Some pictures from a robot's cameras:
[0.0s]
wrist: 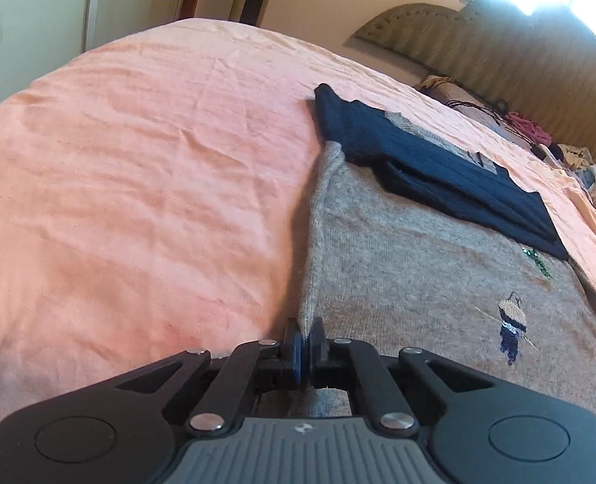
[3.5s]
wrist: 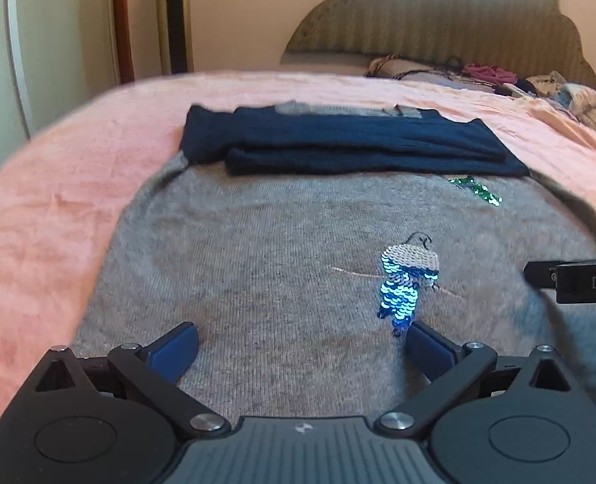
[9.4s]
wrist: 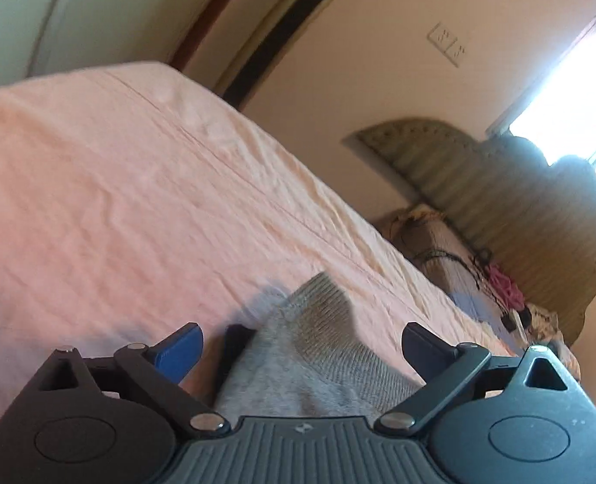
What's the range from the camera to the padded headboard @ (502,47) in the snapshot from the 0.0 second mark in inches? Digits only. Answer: 43.2
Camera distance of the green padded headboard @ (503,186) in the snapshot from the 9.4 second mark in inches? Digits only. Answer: 46.0
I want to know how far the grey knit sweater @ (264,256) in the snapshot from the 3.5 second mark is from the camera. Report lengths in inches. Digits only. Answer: 7.3
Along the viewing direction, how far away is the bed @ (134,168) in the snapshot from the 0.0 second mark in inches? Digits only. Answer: 7.7
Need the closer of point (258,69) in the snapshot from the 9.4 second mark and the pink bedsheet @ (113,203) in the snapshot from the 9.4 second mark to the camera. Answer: pink bedsheet @ (113,203) in the snapshot from the 9.4 second mark
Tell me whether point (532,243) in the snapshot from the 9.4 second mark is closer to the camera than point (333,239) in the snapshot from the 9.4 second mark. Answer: No.
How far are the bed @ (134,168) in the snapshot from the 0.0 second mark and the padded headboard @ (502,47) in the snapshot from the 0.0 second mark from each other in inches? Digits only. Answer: 64.8
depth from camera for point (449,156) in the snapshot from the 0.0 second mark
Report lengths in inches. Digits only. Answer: 14.9
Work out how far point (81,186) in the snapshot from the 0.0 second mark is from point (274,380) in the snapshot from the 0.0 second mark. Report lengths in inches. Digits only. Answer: 6.7
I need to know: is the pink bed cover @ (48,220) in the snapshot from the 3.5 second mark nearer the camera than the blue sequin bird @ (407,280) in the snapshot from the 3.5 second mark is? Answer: No.
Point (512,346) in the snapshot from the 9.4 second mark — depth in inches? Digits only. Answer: 33.9
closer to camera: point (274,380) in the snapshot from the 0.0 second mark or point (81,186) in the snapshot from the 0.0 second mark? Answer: point (274,380) in the snapshot from the 0.0 second mark
